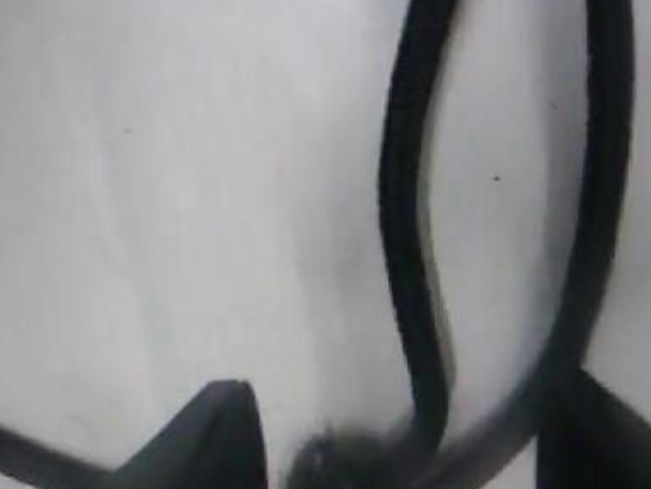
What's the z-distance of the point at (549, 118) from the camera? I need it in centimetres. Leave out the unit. 14.1
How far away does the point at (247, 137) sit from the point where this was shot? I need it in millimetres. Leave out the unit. 154
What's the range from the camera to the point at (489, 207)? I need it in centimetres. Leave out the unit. 14.8
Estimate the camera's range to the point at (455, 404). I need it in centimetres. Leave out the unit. 16.2
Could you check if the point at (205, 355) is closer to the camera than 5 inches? no
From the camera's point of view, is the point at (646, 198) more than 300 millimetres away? no
